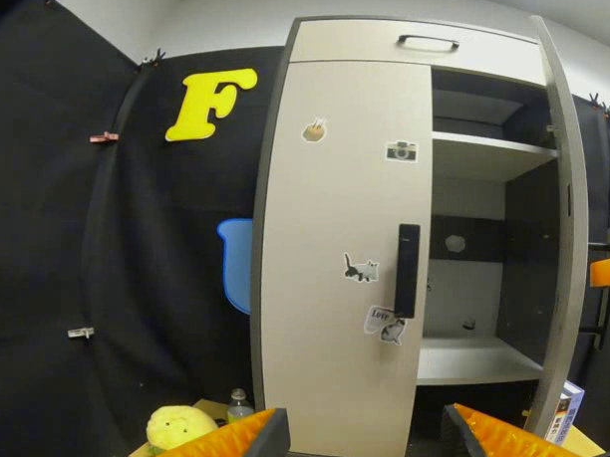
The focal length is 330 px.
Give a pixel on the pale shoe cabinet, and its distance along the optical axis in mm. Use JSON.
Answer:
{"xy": [365, 48], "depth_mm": 504}

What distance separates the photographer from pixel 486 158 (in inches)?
21.39

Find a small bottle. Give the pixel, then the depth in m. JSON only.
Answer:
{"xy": [236, 403], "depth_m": 0.614}

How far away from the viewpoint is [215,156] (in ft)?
3.146

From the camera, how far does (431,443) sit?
46.1cm

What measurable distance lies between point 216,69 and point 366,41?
0.718 metres

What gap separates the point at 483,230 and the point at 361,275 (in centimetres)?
43.8

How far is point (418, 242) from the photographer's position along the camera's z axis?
16.32 inches

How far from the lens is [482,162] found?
22.66 inches

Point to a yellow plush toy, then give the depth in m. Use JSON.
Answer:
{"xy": [175, 425], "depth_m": 0.578}

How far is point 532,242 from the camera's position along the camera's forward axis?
52.8cm

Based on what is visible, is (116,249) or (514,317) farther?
(116,249)

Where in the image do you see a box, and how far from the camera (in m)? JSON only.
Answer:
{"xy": [567, 409], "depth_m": 0.380}

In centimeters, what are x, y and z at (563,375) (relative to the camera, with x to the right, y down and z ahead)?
(36.5, 23.6, 29.8)

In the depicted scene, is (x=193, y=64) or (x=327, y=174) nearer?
(x=327, y=174)

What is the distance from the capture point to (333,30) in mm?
523

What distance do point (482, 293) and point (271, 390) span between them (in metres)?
0.568

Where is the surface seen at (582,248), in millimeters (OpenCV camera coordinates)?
(377, 19, 316)

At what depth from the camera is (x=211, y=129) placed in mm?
972

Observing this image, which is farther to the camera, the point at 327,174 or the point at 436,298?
the point at 436,298

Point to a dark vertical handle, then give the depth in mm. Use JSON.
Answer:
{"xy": [407, 269], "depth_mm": 416}

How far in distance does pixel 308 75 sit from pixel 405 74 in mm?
169
